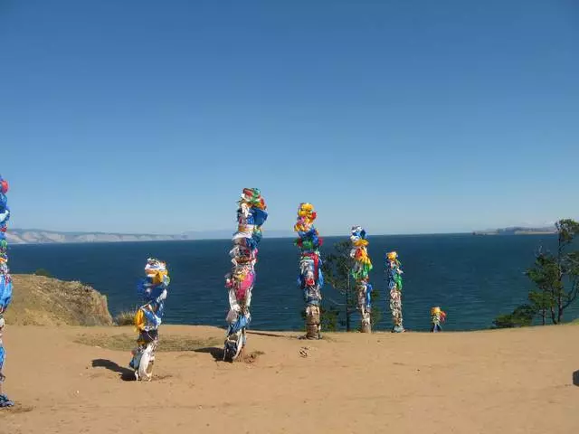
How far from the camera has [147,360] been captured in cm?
1058

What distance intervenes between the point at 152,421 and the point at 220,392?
2114 millimetres

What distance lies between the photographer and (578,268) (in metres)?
26.4

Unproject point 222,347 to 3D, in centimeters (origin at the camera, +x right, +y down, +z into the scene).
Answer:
(-208, 404, 1412)

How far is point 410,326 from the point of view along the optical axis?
39.8 metres

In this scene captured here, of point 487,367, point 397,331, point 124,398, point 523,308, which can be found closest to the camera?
point 124,398

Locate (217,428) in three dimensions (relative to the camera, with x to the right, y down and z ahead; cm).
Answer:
(-122, 357, 772)

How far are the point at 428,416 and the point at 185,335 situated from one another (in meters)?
10.2

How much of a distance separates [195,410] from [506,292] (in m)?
57.8

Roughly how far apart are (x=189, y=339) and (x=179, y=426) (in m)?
8.20

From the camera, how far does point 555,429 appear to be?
7.70m

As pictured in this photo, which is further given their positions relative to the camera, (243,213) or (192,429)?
(243,213)

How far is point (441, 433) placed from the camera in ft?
24.8

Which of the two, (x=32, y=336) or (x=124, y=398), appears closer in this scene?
(x=124, y=398)

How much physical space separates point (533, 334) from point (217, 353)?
36.2 ft

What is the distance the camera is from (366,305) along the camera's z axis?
749 inches

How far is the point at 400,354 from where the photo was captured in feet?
43.2

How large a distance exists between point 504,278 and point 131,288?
5835cm

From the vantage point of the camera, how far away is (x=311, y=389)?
10055mm

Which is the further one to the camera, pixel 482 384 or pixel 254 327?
pixel 254 327

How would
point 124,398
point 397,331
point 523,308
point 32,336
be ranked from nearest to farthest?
point 124,398, point 32,336, point 397,331, point 523,308

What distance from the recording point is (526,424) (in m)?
7.91

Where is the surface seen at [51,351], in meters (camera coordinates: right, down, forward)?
(-6.70, 3.78, 12.84)
